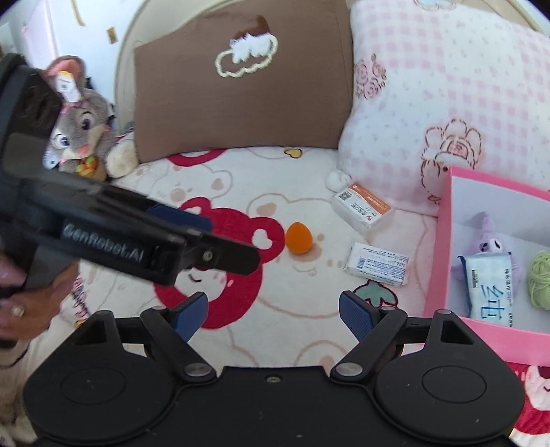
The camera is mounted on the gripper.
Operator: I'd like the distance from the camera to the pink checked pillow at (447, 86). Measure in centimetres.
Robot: 25.9 cm
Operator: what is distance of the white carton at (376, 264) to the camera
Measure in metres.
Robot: 0.311 m
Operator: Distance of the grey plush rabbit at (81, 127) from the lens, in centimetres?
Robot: 46.3 cm
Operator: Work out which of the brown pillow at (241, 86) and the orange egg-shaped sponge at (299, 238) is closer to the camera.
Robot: the orange egg-shaped sponge
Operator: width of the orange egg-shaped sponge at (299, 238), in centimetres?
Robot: 4.0 cm
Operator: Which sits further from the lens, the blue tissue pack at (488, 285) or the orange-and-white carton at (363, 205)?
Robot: the orange-and-white carton
